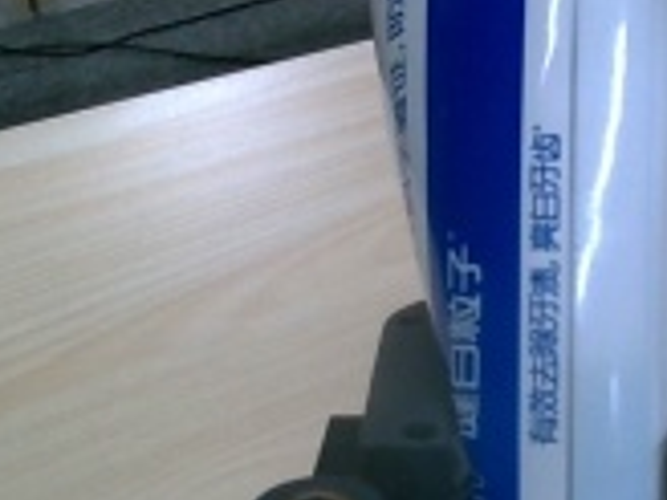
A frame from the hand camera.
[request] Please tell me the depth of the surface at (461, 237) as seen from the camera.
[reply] 0.078 m
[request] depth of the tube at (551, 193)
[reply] 0.075 m
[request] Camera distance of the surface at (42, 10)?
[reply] 1.462 m
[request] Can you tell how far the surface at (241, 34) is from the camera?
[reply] 1.467 m
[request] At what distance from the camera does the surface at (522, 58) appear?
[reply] 0.074 m
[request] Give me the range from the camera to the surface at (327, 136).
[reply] 0.346 m
